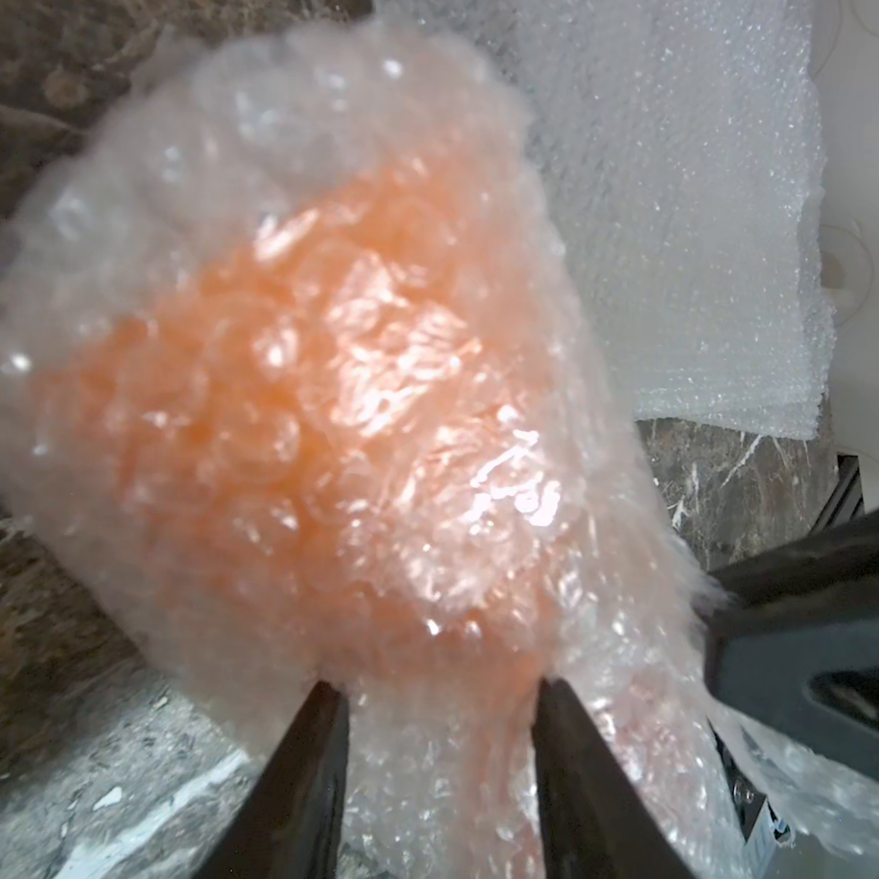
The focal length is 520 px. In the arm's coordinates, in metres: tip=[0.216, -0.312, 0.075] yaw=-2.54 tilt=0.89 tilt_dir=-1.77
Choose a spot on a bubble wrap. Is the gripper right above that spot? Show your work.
Bubble wrap: at (653, 49)
Going straight down, the gripper lands at: (288, 631)
Offset right in the picture ≈ 0.191 m
Offset up in the picture ≈ 0.248 m
Picture right, in the arm's axes = (cos(yaw), sin(yaw)) = (cos(-2.54), sin(-2.54)) = (-0.824, -0.566)
Picture up, in the arm's axes = (-sin(yaw), cos(yaw)) = (0.566, -0.824)
Move = offset right × picture right + offset up × picture up = 0.191 × (-0.824, -0.566) + 0.248 × (0.566, -0.824) = (-0.017, -0.312) m
Goal = tip + move = (0.216, -0.312) + (-0.017, -0.312) = (0.199, -0.624) m
Length of the move = √((-0.017)² + (-0.312)²) = 0.312 m
Lined up (within 0.02 m)? 0.312 ≥ 0.02, so no
